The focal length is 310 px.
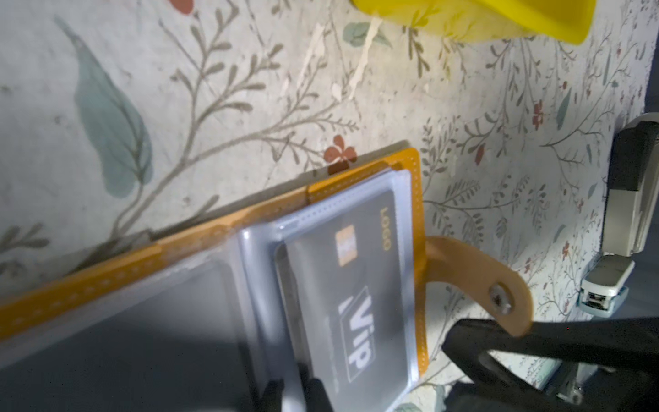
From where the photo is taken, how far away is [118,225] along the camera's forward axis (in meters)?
0.064

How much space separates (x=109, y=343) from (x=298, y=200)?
58 millimetres

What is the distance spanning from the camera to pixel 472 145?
0.556 feet

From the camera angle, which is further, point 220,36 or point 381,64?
point 381,64

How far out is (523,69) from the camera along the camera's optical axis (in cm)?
19.7

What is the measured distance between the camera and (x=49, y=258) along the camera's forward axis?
0.183 ft

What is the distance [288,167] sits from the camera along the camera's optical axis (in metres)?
0.094

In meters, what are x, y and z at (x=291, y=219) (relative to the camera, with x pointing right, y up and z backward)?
(-0.011, -0.004, -0.085)

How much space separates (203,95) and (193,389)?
0.223 feet

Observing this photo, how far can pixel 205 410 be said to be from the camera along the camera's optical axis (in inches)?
2.90

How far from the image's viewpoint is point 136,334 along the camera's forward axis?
0.061 meters

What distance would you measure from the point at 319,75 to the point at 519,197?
0.182 meters

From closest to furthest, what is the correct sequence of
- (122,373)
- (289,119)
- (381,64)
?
(122,373)
(289,119)
(381,64)

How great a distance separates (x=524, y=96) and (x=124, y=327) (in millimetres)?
231

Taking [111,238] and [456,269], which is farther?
[456,269]

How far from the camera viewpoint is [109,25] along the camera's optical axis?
0.059 metres

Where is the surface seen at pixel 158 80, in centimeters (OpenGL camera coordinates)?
(-3.9, 2.6, -6.6)
